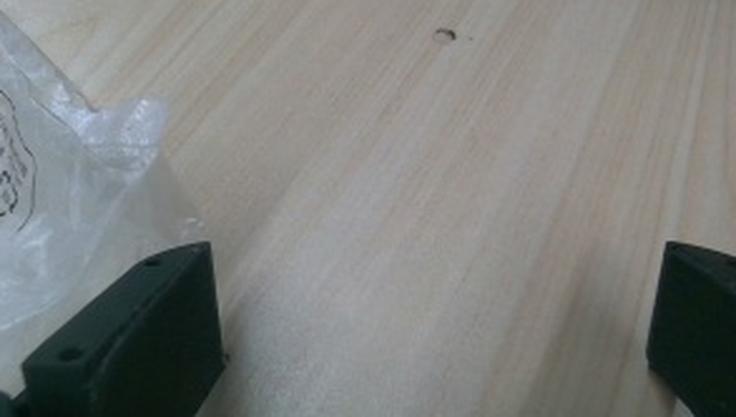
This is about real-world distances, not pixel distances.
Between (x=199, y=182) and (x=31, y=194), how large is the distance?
0.035 m

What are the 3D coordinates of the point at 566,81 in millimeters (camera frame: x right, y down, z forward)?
(50, -32, 139)

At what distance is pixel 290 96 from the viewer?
0.450ft

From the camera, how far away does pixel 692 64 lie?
0.465 feet

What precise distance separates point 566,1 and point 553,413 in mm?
114

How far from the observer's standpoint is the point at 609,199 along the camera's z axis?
0.394 ft

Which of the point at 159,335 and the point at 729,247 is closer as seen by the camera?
the point at 159,335

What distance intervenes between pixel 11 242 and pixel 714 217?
0.495ft

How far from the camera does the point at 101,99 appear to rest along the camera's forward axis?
13.8 centimetres

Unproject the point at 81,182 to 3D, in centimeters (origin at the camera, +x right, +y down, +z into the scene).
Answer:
(-6.2, -0.6, 11.9)

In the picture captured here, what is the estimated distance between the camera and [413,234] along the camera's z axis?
0.116 metres

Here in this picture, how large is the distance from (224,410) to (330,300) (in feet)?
0.093

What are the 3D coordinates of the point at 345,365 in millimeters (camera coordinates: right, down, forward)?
(-4, 30, 101)

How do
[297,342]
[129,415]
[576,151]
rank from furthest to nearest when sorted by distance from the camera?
[576,151] → [297,342] → [129,415]

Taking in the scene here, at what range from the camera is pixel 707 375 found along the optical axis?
76 mm

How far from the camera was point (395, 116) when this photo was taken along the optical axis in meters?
0.133

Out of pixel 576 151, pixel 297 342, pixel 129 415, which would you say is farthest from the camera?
pixel 576 151

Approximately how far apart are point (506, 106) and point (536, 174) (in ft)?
0.068

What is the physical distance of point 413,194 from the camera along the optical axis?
0.121 meters

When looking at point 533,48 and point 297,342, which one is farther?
point 533,48

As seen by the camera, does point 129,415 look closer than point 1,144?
Yes

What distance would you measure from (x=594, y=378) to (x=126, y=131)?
0.113 m

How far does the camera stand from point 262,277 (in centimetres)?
11.1
